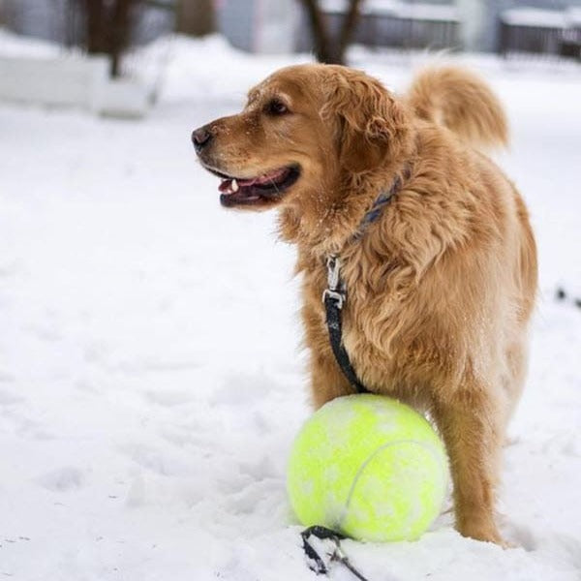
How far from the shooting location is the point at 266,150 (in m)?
2.90

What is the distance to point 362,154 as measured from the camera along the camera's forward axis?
2.88 meters

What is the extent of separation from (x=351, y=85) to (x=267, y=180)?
40 cm

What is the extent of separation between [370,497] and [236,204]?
39.1 inches

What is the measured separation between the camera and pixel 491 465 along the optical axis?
2.98m

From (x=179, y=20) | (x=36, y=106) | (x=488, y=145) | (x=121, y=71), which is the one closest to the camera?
(x=488, y=145)

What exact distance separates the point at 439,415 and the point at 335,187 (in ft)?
2.62

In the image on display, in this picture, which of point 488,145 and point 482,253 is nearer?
point 482,253

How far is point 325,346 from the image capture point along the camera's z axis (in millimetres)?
3090

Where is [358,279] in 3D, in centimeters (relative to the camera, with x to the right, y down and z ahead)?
(21, -3, 289)

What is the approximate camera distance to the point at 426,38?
3017cm

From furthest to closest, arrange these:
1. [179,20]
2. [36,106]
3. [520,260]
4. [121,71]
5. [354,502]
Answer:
[179,20] > [121,71] > [36,106] > [520,260] > [354,502]

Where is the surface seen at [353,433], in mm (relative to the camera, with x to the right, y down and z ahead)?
(186, 418, 2723)

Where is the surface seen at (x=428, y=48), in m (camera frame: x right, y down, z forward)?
(0.71, -1.24, 4.78)

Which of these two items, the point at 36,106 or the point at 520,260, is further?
the point at 36,106

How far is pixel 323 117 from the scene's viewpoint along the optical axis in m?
2.95

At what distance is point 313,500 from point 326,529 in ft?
0.34

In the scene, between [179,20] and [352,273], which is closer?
[352,273]

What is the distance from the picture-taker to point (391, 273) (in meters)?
2.83

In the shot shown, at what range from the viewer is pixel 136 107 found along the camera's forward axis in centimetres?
1262

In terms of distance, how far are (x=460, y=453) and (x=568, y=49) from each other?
2697cm

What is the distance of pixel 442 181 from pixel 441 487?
928 millimetres

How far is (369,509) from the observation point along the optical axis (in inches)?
104
